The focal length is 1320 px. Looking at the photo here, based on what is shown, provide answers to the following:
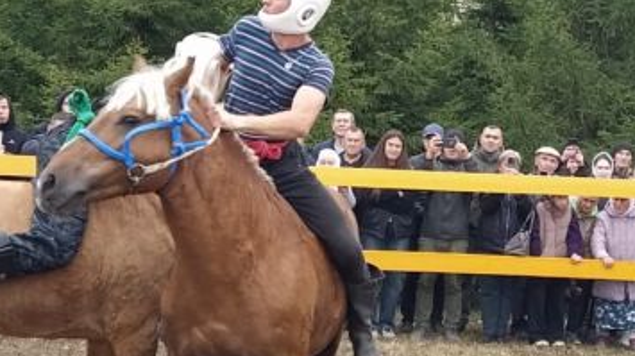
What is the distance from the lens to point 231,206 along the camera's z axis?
555 cm

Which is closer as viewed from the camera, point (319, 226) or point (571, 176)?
point (319, 226)

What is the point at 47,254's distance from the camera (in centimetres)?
656

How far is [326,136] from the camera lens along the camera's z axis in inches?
624

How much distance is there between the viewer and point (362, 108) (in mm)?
16398

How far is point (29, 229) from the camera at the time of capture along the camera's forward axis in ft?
21.7

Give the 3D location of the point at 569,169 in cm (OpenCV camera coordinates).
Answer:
(239, -8, 1243)

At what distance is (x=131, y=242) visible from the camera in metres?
6.72

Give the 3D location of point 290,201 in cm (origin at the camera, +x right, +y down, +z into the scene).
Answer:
(-12, 11, 612)

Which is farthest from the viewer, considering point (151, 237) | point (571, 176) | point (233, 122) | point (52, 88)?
point (52, 88)

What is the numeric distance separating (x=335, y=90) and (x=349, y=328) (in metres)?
9.75

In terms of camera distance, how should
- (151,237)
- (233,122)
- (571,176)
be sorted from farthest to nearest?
(571,176) → (151,237) → (233,122)

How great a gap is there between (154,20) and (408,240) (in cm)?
637

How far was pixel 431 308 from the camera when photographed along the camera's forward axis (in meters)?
12.2

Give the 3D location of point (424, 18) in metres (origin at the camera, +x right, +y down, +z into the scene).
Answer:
(1.41, -2.09, 17.32)

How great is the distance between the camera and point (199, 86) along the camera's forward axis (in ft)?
17.9

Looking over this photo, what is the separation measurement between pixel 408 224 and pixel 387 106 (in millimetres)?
5268

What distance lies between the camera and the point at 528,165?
16.6 metres

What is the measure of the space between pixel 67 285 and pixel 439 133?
6.37 metres

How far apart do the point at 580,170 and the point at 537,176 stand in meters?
0.81

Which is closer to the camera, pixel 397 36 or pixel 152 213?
pixel 152 213

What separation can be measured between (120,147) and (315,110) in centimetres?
96

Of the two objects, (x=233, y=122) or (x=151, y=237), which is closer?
(x=233, y=122)
